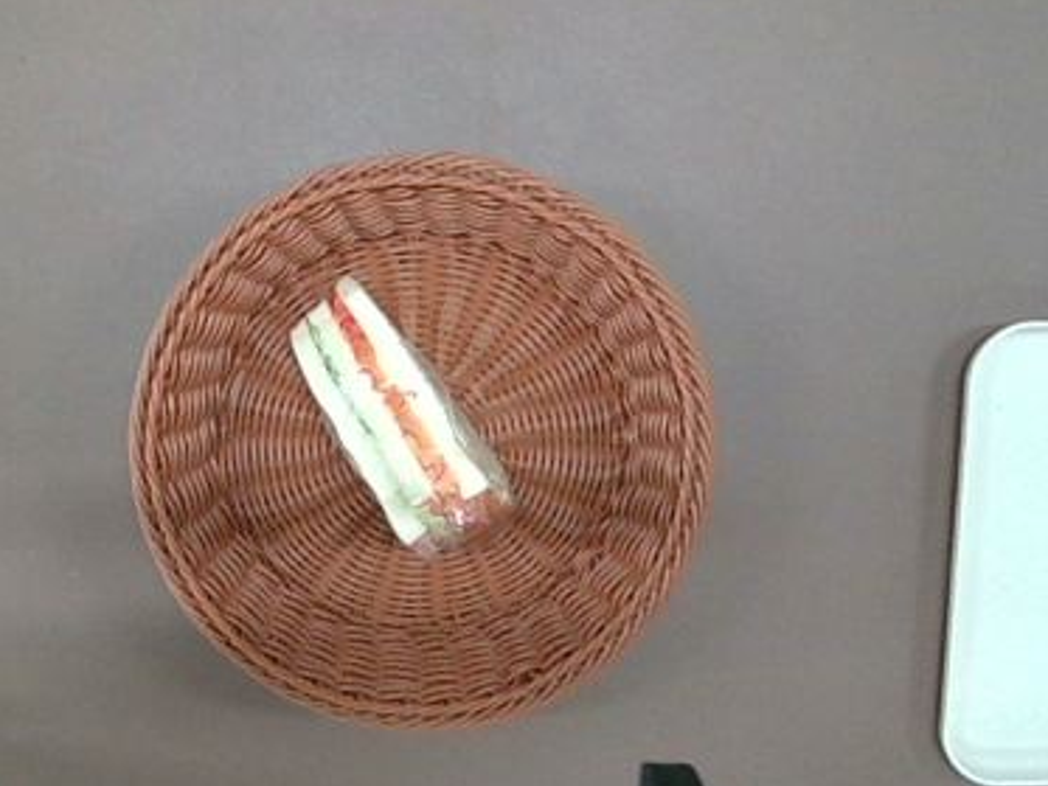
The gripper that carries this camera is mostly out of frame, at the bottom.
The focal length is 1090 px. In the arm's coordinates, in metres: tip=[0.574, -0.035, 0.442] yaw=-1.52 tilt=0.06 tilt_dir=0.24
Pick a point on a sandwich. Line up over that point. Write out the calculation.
Sandwich: pixel (400, 416)
Where the gripper would land: (384, 472)
Error right in the image ≈ 0.007 m
Error up in the image ≈ 0.024 m
Image right, in the arm's axes = (cos(yaw), sin(yaw)) = (cos(-1.52), sin(-1.52)) = (0.051, -0.999)
Image up, in the arm's axes = (-sin(yaw), cos(yaw)) = (0.999, 0.051)
Move = error right × image right + error up × image up = 0.007 × (0.051, -0.999) + 0.024 × (0.999, 0.051) = (0.024, -0.006) m
Target = tip + move = (0.574, -0.035) + (0.024, -0.006) = (0.598, -0.041) m
Distance to move = √(0.024² + (-0.006)²) = 0.025 m
Lined up before the move (within 0.02 m)? 0.025 ≥ 0.02, so no
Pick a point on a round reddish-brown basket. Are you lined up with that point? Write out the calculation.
Round reddish-brown basket: pixel (203, 515)
Where the gripper would land: (384, 472)
Error right in the image ≈ -0.100 m
Error up in the image ≈ -0.034 m
Image right, in the arm's axes = (cos(yaw), sin(yaw)) = (cos(-1.52), sin(-1.52)) = (0.051, -0.999)
Image up, in the arm's axes = (-sin(yaw), cos(yaw)) = (0.999, 0.051)
Move = error right × image right + error up × image up = -0.100 × (0.051, -0.999) + (-0.034) × (0.999, 0.051) = (-0.039, 0.098) m
Target = tip + move = (0.574, -0.035) + (-0.039, 0.098) = (0.535, 0.063) m
Distance to move = √((-0.039)² + 0.098²) = 0.105 m
Lined up (within 0.02 m)? 0.105 ≥ 0.02, so no
